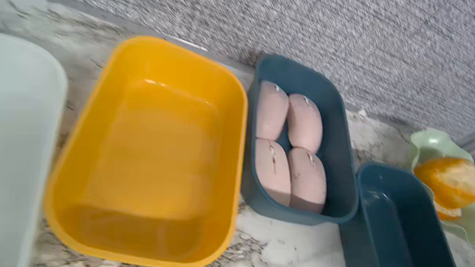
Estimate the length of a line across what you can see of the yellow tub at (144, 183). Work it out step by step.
Actual span: about 15.9 cm
Edges: (69, 137), (241, 168)
Span in the image = sqrt((241 - 69)^2 + (168 - 137)^2) = 175 px
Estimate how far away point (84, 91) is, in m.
0.31
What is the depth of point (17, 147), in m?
0.26
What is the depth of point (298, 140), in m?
0.40
